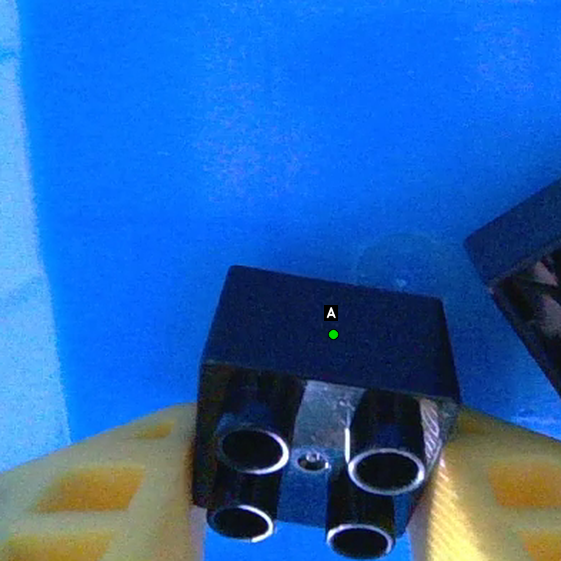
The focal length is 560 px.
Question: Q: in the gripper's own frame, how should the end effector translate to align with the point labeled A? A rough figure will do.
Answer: 0 inches to the right; 1 inch up

